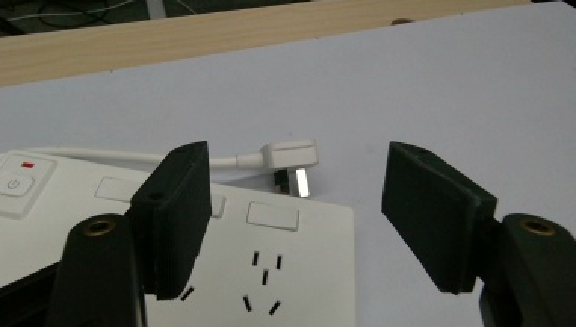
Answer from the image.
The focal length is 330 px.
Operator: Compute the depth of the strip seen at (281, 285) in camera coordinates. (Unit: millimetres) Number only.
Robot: 170
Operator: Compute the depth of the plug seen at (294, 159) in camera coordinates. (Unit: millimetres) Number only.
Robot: 208
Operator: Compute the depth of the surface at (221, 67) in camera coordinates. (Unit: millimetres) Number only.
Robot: 294
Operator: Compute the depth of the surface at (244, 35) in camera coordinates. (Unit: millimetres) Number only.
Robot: 359
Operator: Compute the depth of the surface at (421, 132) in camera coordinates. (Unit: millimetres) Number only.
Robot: 279
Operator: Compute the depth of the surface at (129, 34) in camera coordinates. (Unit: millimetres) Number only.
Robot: 341
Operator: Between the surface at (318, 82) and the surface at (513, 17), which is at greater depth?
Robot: surface at (513, 17)
